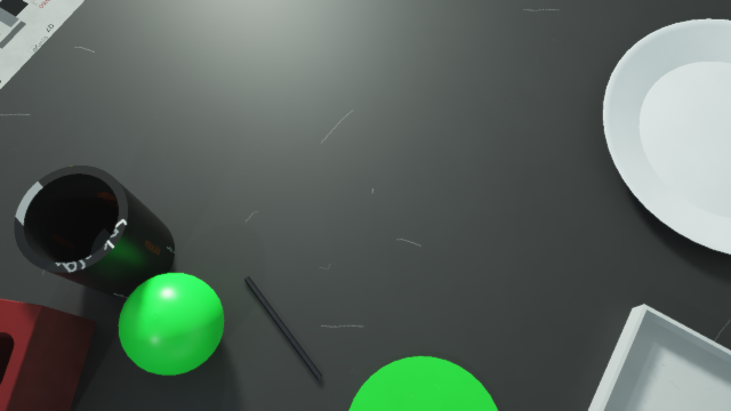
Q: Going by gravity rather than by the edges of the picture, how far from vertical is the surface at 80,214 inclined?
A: 1°
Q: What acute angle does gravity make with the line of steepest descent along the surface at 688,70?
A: 89°
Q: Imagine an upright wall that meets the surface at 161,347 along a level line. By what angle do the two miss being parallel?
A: 55°
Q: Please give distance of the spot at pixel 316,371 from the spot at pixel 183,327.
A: 8.5 cm
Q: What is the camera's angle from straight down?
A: 19°
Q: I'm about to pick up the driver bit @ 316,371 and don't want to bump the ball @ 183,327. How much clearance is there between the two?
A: 2.4 cm
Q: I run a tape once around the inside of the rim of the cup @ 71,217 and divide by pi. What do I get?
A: 4.8 cm
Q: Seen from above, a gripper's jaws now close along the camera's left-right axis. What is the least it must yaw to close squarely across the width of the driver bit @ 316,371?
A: 38°
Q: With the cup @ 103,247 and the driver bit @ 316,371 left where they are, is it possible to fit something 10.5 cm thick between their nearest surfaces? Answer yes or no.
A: No
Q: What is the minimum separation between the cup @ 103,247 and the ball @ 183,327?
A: 0.6 cm
